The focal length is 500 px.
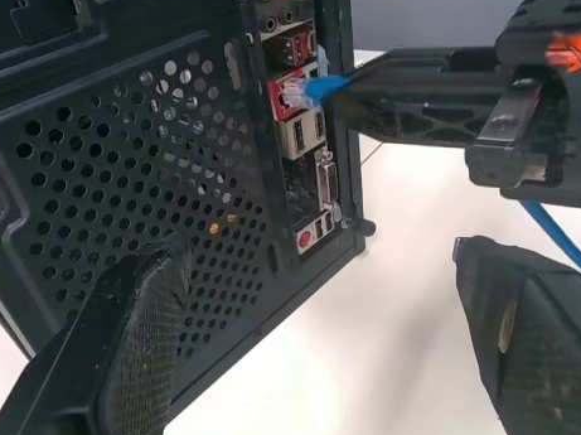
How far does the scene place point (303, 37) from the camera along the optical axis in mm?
220

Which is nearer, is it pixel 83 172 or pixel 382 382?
pixel 83 172

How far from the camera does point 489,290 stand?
0.289 feet

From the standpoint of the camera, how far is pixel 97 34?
15.3cm

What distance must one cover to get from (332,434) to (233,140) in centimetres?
13.6

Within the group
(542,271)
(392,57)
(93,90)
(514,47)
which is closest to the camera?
(542,271)

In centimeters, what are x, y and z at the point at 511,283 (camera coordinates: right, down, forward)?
(3.5, 1.0, 7.9)

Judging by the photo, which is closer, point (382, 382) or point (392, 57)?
point (392, 57)

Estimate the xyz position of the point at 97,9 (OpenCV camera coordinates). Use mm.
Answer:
(-59, -64, 150)

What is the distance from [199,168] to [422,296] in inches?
5.91

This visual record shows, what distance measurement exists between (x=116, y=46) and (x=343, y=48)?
0.386 feet

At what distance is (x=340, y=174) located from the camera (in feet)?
0.900

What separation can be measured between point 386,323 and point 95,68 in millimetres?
191

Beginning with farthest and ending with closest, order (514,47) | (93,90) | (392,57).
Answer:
(392,57)
(93,90)
(514,47)

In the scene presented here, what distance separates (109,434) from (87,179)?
0.398ft

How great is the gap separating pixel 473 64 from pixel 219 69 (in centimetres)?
9.3

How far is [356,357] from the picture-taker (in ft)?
0.828

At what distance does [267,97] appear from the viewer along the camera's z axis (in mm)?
215

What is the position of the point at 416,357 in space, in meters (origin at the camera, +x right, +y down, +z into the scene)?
(0.062, 0.069, 0.247)

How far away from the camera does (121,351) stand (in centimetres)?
6.5

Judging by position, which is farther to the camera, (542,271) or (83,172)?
(83,172)

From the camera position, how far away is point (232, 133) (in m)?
0.207

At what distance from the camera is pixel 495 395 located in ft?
0.277
